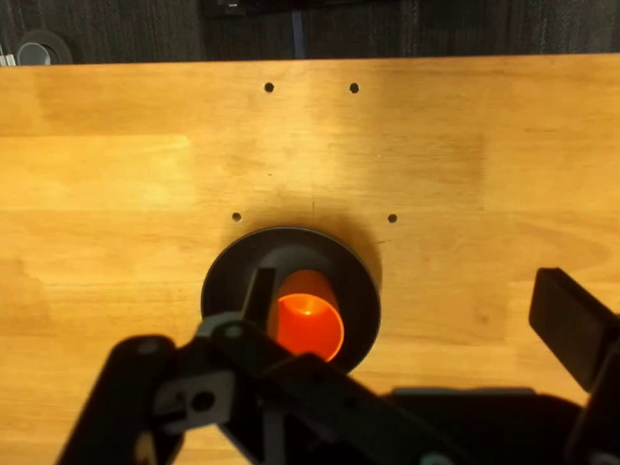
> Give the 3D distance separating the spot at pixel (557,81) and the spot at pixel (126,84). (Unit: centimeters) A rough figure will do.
40 cm
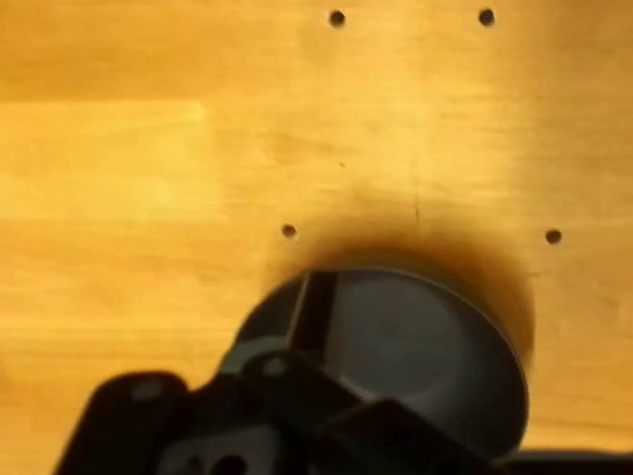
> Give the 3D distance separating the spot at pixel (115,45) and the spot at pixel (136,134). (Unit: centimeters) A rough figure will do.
5 cm
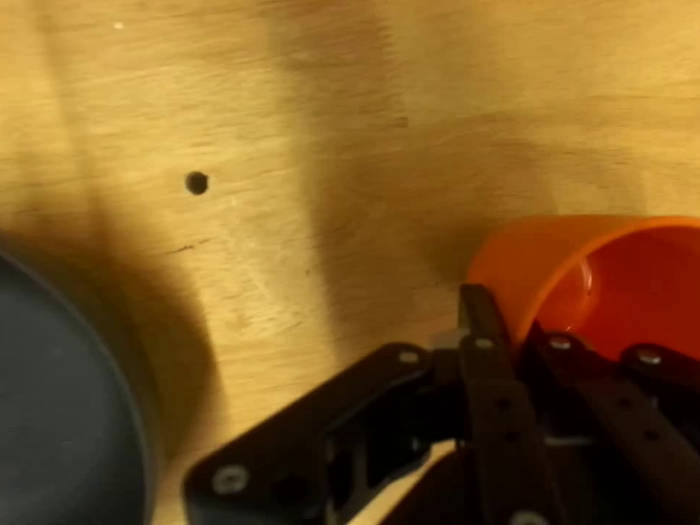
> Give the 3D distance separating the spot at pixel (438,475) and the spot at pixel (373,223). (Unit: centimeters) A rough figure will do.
15 cm
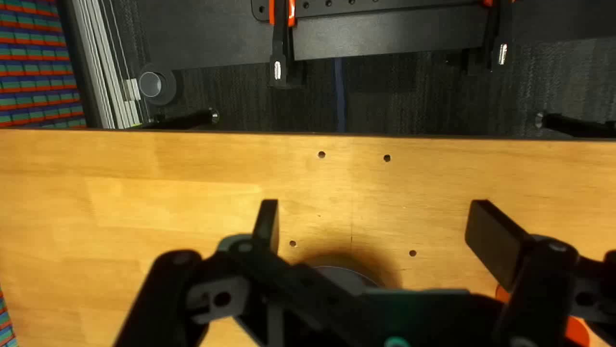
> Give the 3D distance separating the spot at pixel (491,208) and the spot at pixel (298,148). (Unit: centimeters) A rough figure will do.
32 cm
